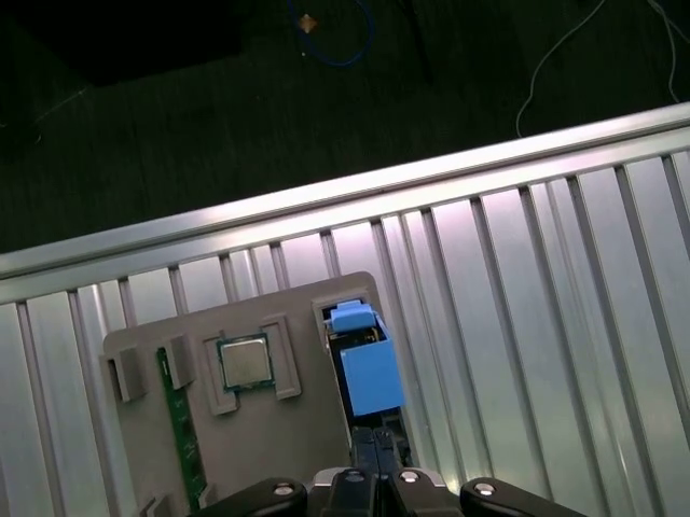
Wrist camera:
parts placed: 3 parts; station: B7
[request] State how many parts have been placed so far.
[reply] 3 parts have been placed so far.
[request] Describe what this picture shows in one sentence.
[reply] A grey tray holding a square chip, a green circuit stick and a blue and black part sits on a ribbed metal surface, with a black gripper at the bottom edge.
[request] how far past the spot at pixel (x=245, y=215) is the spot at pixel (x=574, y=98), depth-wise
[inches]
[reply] Roughly 33.9 in.
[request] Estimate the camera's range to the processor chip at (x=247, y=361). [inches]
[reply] Roughly 11.8 in.
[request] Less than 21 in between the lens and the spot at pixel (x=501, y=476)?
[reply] yes
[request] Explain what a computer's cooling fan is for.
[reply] A cooling fan moves air through the computer to carry heat away from its parts.
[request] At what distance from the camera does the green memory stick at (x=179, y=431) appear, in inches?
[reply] It's 11.4 in away.
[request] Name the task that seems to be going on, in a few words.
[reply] Handling computer parts in a tray
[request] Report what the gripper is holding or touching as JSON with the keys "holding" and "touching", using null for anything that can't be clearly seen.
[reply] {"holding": null, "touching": null}
